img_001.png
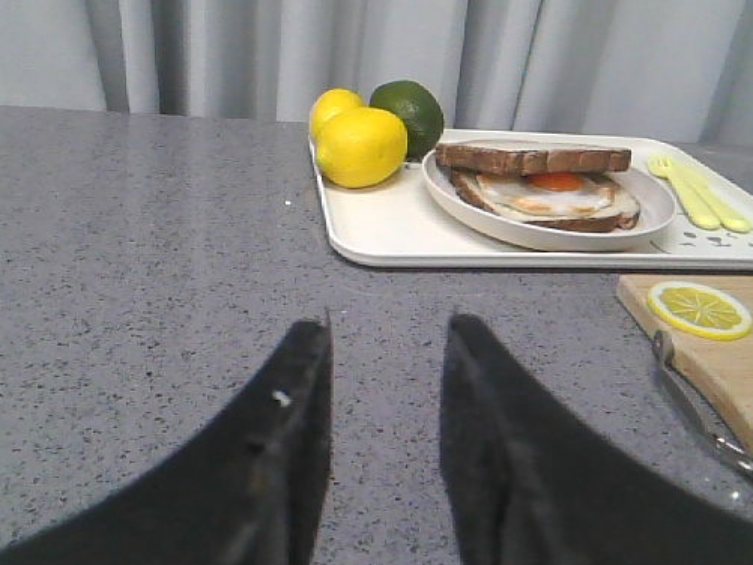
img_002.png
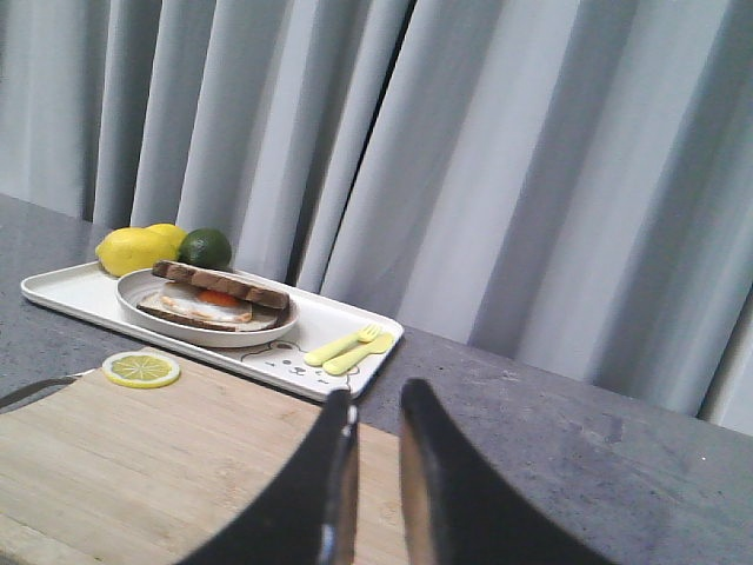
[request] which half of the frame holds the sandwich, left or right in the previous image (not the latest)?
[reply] right
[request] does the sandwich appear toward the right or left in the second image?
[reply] left
